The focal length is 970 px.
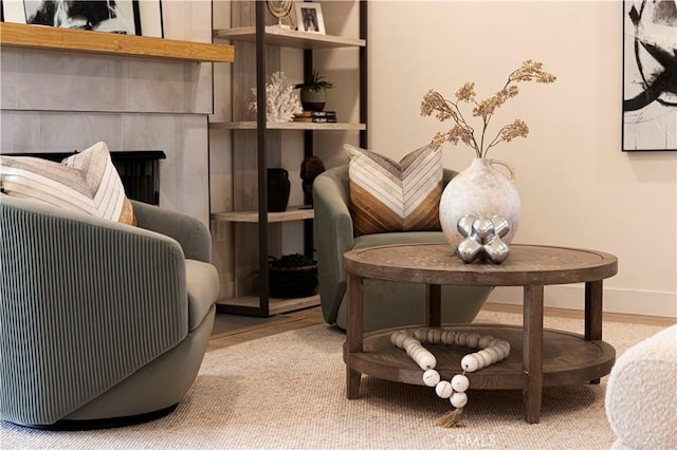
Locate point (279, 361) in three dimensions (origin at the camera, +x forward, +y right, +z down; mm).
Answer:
(3811, -230, 537)

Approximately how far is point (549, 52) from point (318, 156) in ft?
5.05

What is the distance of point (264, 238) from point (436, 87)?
1.38 meters

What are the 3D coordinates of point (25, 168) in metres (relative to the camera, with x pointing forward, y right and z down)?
(3.04, -0.98, -0.18)

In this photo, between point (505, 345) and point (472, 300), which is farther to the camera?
point (472, 300)

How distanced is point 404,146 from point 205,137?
4.04ft

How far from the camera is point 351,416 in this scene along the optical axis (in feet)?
9.96

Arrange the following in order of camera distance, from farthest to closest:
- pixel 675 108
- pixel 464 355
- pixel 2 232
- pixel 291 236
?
pixel 291 236 > pixel 675 108 > pixel 464 355 > pixel 2 232

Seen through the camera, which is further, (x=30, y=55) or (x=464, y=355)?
(x=30, y=55)

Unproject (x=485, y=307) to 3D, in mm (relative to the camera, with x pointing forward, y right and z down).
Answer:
(5176, 780, 442)

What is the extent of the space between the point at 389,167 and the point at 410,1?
4.56 feet

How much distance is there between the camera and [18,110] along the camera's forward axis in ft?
13.0

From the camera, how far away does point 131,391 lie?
2861 mm

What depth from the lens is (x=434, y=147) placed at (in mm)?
3680

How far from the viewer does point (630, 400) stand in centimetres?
141

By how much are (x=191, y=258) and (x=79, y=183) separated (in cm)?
53

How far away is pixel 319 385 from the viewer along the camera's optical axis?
343 cm

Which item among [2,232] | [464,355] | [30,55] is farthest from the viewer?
[30,55]

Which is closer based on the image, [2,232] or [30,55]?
[2,232]

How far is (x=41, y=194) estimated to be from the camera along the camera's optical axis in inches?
119

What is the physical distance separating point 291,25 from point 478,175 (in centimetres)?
254

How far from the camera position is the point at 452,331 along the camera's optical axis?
11.4 ft

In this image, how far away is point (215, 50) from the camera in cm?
467
